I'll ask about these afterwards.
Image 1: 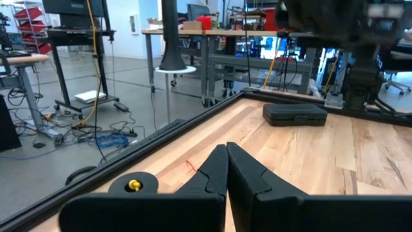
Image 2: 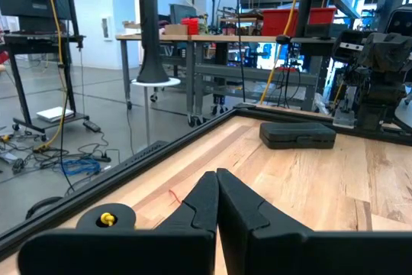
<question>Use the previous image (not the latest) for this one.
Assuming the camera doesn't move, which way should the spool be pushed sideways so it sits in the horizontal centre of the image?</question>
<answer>right</answer>
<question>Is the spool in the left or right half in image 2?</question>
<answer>left</answer>
